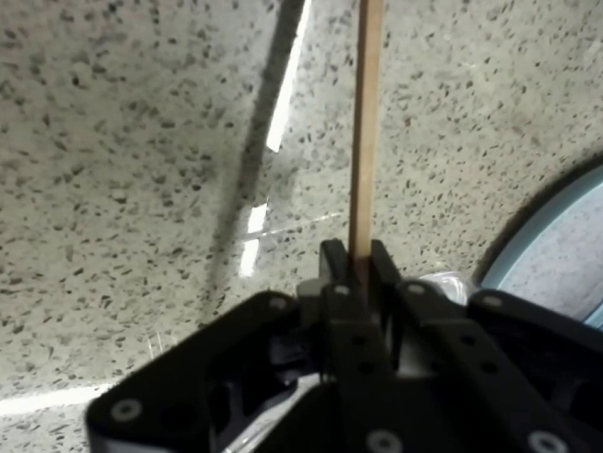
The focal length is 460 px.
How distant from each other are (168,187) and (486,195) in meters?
0.17

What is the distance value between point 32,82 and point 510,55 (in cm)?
19.1

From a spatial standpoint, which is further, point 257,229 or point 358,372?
point 257,229

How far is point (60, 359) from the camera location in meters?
0.17

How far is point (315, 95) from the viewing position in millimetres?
174

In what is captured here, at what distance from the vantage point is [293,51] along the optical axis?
6.35 inches

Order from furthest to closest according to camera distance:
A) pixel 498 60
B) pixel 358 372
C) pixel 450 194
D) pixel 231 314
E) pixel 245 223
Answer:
pixel 450 194
pixel 498 60
pixel 245 223
pixel 231 314
pixel 358 372

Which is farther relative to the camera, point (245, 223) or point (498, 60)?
point (498, 60)

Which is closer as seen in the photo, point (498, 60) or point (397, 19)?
point (397, 19)

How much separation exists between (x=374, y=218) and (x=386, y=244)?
0.066 feet

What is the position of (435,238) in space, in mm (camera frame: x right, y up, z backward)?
(70, -6, -249)

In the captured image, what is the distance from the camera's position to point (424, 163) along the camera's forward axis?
0.22m

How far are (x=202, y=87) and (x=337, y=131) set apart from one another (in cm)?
5.9

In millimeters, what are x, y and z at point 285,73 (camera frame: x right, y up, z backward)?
(-6, 54, -164)

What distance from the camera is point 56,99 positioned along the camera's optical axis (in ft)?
0.44

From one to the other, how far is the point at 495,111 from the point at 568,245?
135 mm

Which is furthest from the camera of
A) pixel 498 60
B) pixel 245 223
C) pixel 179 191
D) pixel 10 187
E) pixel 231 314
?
pixel 498 60

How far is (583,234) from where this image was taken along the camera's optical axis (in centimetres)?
31.0

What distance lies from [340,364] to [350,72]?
0.398ft

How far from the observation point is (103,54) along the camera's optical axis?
0.13 m

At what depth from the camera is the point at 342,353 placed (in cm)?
9.4

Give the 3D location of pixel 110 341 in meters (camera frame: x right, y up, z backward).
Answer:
(-0.078, -0.047, -0.183)

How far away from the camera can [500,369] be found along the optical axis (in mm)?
91
